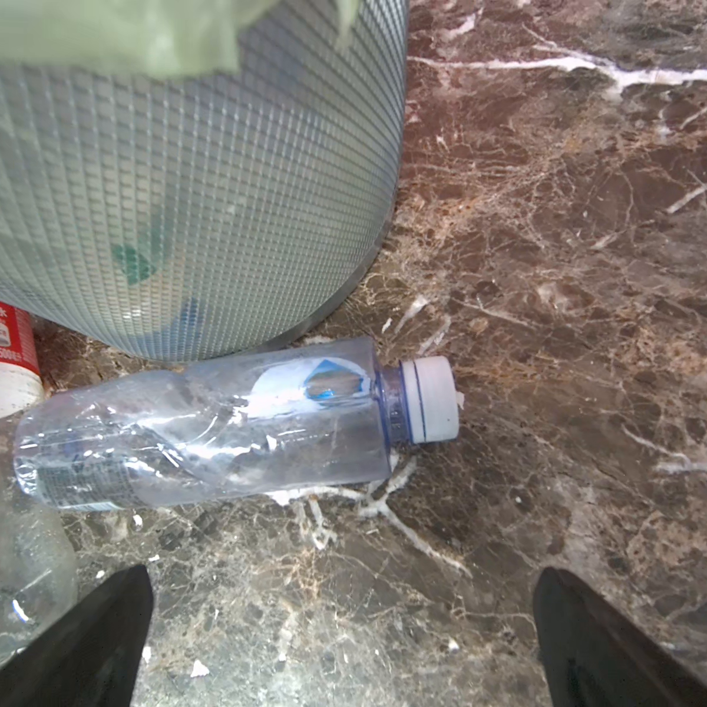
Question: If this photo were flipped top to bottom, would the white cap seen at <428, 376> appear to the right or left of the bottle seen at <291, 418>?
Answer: right

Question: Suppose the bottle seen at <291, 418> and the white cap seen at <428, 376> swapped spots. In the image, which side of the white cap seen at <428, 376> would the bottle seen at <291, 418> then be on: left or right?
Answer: right

